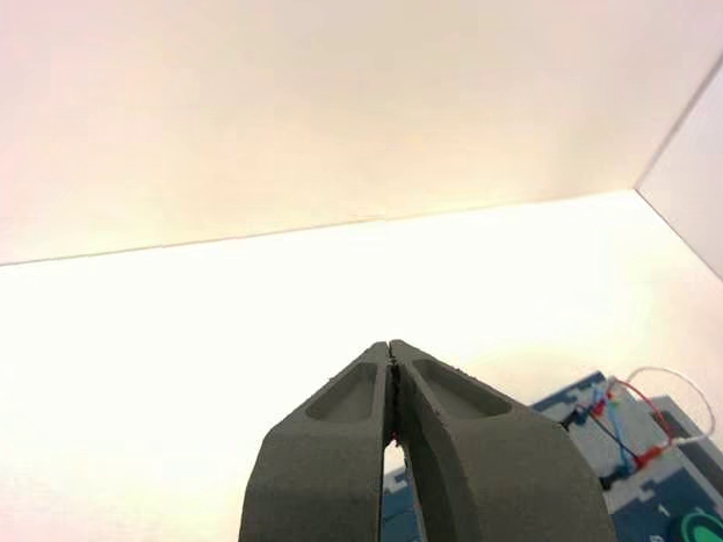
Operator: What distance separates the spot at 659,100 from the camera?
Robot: roughly 0.733 m
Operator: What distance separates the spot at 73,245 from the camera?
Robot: roughly 0.601 m
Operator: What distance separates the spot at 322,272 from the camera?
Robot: roughly 0.656 m
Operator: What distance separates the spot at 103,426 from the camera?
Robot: roughly 0.486 m
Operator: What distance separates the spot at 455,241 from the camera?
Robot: roughly 0.731 m
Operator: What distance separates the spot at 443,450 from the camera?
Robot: roughly 0.084 m
